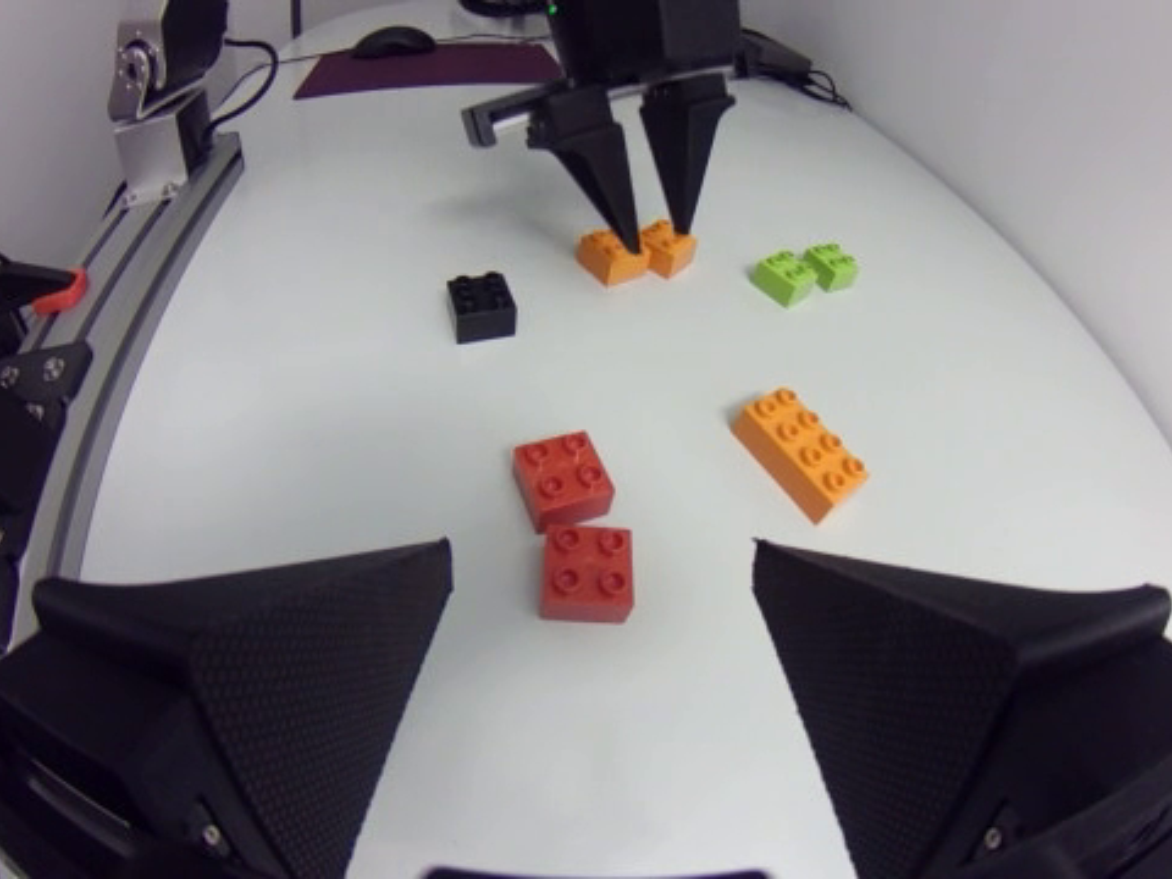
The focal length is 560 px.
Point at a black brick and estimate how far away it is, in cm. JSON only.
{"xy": [482, 303], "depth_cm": 27.2}
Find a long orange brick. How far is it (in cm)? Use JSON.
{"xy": [802, 452], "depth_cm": 24.3}
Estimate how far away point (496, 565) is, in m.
0.205
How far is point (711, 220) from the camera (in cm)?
41.4
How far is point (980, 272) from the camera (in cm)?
48.2
